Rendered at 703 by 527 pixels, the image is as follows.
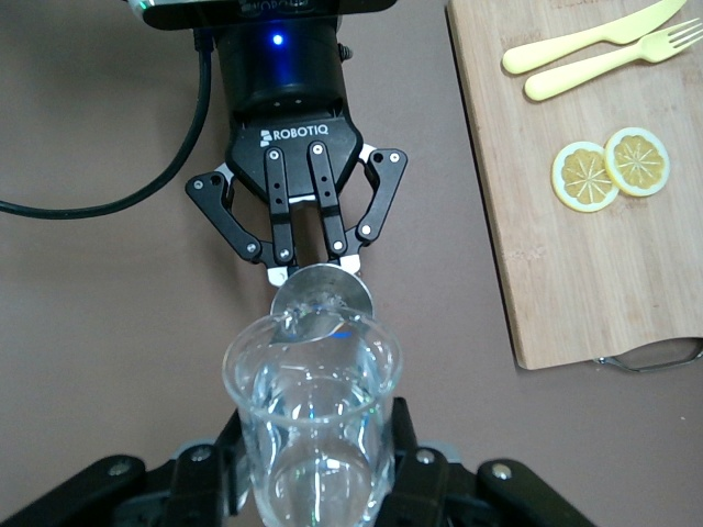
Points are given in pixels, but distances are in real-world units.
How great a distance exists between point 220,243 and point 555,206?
0.28 metres

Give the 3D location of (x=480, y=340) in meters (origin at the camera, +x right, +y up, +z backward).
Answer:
(0.104, -0.063, -0.351)

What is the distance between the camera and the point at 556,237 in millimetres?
344

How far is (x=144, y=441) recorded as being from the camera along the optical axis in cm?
33.4

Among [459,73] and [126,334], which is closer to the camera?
[126,334]

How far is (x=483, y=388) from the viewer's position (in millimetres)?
347

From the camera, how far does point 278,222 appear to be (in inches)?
8.06

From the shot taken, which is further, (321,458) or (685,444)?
(685,444)

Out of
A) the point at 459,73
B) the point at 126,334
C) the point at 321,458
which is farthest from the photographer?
the point at 459,73

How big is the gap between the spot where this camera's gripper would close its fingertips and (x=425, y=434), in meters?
0.21

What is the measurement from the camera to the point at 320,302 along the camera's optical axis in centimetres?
20.9

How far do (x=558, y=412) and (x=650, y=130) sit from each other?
0.25 meters

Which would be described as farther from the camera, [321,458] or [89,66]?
[89,66]

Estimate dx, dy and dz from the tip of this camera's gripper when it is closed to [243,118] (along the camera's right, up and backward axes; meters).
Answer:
(-0.044, 0.133, -0.046)

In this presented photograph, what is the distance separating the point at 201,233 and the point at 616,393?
0.37 meters

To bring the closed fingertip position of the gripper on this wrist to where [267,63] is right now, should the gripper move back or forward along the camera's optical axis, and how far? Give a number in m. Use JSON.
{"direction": "forward", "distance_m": 0.034}

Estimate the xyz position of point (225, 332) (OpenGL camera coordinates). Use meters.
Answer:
(-0.104, -0.054, -0.345)

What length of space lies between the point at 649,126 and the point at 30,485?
579 millimetres

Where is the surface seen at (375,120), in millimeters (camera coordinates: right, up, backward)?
(18, 125, -367)

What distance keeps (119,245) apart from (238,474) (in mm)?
285

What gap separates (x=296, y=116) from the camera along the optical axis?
0.21m

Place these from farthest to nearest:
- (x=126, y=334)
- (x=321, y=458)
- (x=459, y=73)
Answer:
(x=459, y=73), (x=126, y=334), (x=321, y=458)

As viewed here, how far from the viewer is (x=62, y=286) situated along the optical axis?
1.129ft

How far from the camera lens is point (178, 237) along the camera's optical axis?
351mm

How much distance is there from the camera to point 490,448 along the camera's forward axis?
342 millimetres

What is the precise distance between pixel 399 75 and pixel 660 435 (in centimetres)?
37.6

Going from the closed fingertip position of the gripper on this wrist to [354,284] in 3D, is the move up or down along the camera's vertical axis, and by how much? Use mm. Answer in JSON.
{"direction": "up", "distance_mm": 50}
